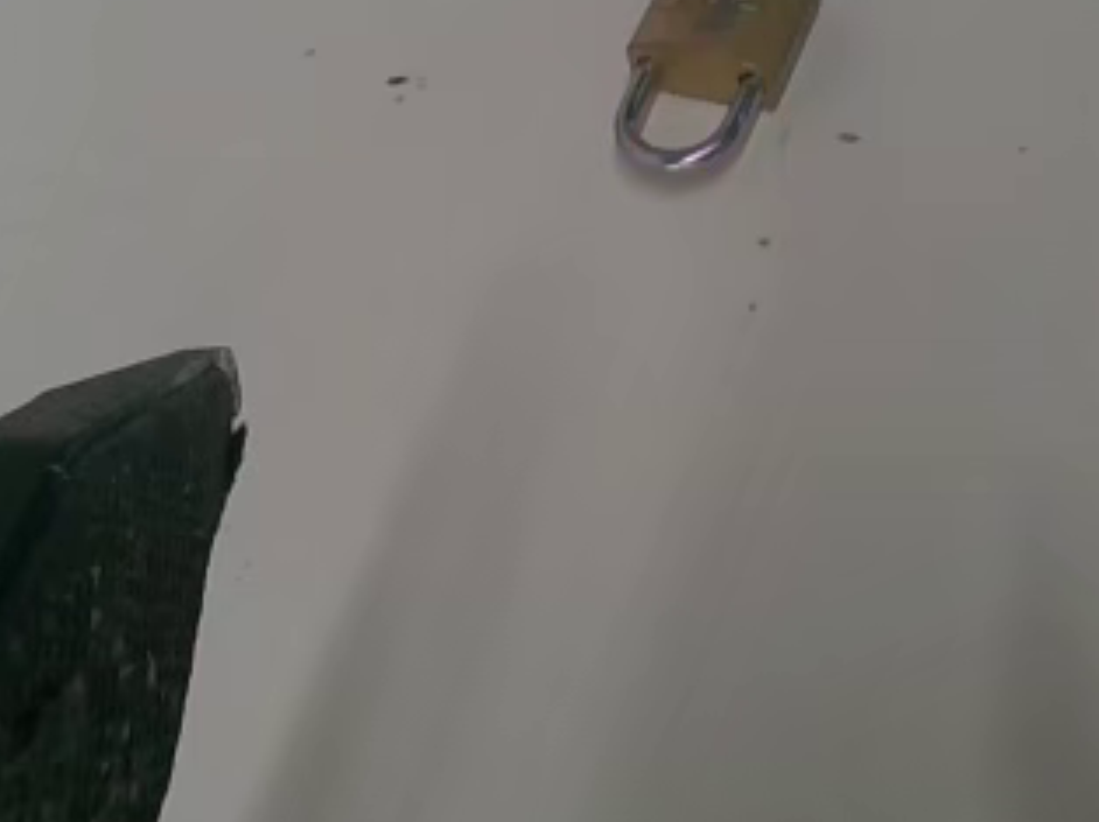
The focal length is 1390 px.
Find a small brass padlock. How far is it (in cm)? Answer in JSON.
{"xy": [729, 15], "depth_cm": 20.1}
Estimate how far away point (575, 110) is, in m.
0.21
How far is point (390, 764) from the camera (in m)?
0.16
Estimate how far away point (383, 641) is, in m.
0.17
